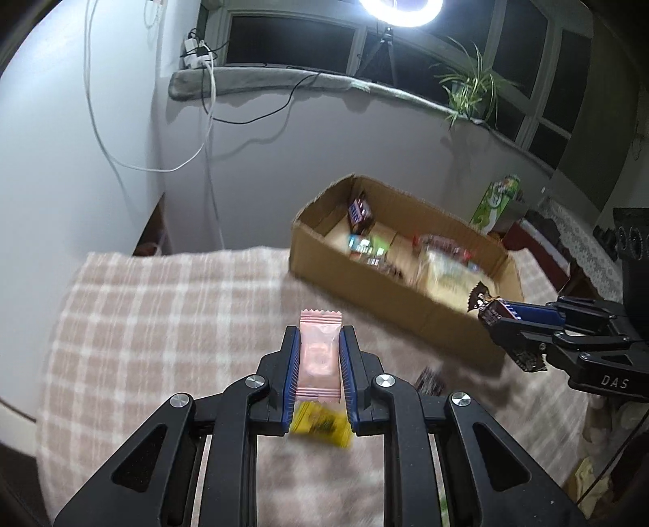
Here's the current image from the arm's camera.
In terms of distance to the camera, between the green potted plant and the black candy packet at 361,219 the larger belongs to the green potted plant.
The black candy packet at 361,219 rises 3.9 cm from the table.
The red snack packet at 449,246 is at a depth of 28.9 cm.
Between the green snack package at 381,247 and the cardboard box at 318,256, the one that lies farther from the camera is the green snack package.
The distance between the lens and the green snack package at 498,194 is 74.6 cm.
